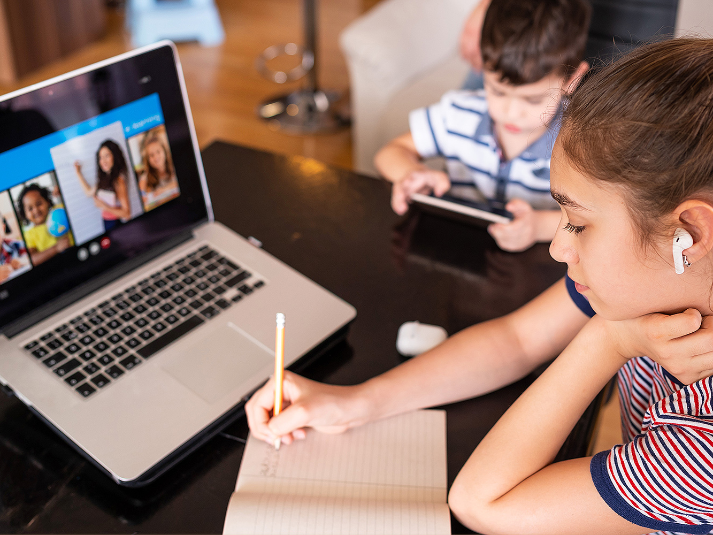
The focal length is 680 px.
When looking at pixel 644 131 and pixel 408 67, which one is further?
pixel 408 67

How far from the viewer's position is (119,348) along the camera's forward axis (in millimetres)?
791

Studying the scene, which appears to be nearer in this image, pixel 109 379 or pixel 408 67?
pixel 109 379

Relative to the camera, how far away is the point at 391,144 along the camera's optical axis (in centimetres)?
139

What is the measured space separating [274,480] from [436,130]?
0.87 m

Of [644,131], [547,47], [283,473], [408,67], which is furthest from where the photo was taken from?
[408,67]

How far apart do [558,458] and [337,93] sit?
266 cm

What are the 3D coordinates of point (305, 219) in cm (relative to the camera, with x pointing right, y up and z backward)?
(-8, 8, -108)

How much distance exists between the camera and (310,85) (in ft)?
9.69

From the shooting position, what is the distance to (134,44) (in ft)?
11.3

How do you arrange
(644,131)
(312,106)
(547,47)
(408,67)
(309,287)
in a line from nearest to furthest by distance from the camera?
(644,131), (309,287), (547,47), (408,67), (312,106)

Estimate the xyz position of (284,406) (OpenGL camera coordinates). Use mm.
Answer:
(-78, -152, -738)

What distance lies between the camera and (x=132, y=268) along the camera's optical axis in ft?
2.94

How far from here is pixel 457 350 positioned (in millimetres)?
811

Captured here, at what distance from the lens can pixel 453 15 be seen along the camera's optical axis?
7.60 feet

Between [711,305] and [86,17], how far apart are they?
3.50 meters

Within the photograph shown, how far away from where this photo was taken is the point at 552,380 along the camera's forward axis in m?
0.70

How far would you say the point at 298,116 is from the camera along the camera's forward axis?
2942 millimetres

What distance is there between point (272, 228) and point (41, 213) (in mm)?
365

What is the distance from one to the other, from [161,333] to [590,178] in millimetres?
520

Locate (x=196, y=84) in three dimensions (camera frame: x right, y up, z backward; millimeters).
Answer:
(-756, 866, -3185)

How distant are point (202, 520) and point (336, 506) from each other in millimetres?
132

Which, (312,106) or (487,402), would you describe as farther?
(312,106)
